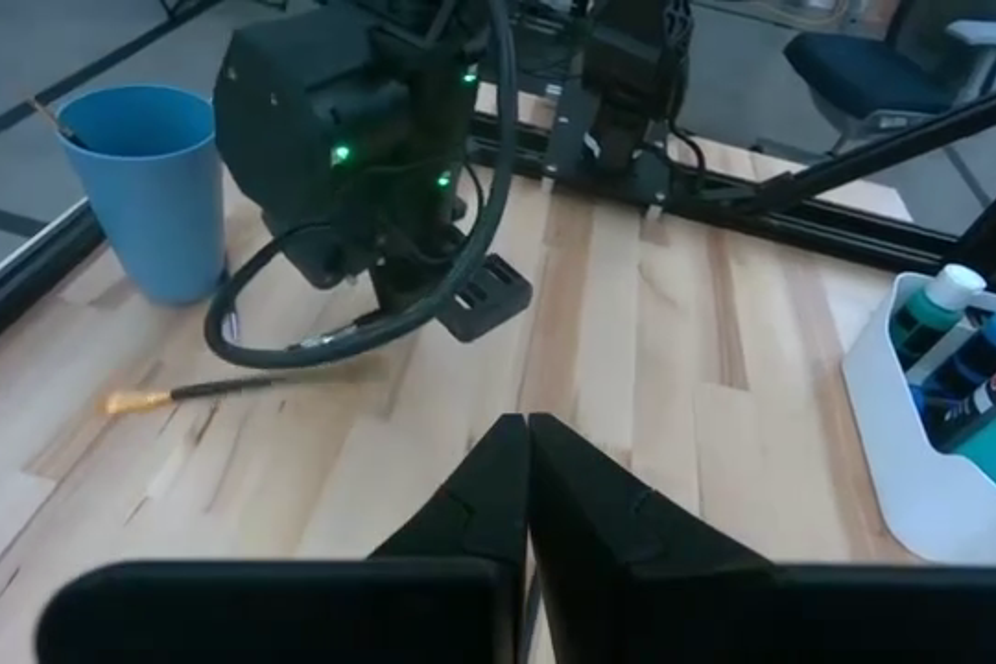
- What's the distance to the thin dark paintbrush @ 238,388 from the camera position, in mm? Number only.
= 370
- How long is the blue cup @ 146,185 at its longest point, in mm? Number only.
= 135
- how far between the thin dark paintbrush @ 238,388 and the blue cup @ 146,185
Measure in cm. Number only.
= 12.8
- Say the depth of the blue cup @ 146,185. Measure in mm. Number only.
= 324
